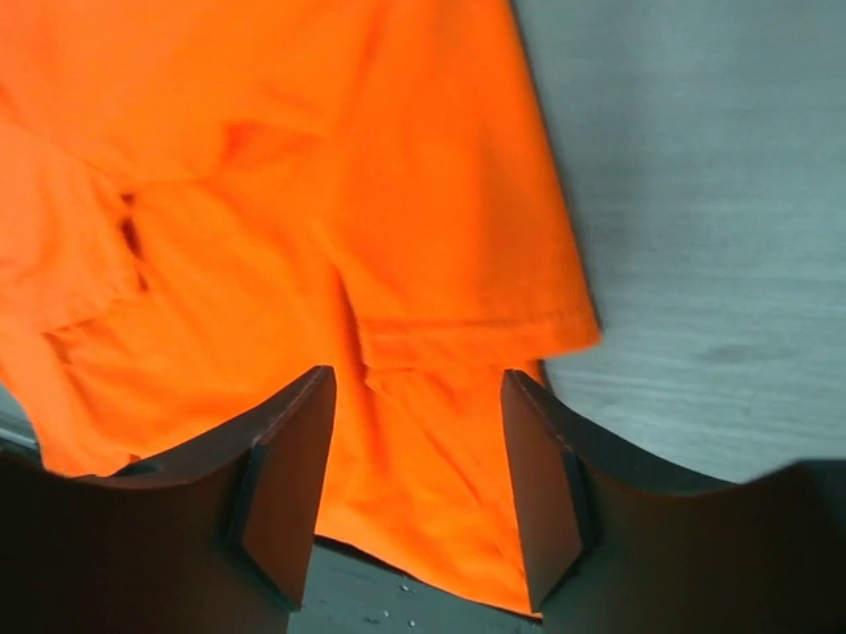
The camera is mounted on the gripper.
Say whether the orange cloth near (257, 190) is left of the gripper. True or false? True.
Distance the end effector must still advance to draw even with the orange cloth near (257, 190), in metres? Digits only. 0.127
